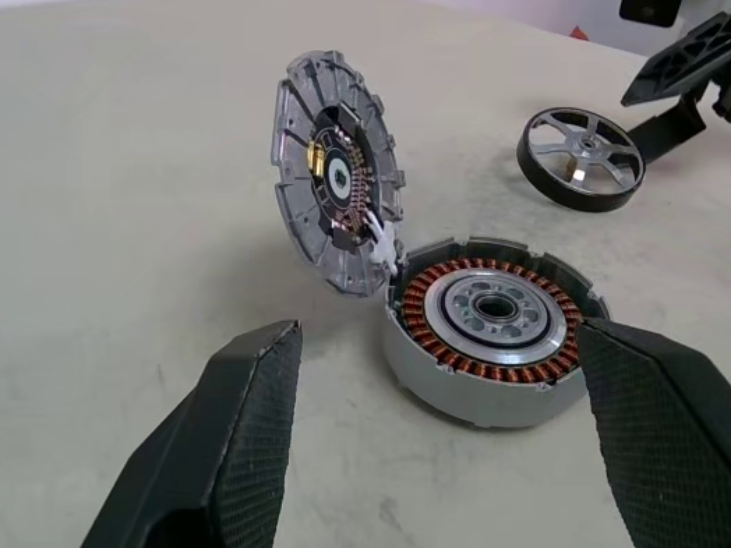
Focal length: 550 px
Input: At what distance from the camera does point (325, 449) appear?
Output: 169 mm
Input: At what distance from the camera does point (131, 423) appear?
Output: 172 mm
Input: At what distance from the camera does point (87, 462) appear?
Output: 161 mm
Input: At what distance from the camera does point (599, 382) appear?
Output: 94 mm
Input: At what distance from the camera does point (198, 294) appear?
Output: 219 mm
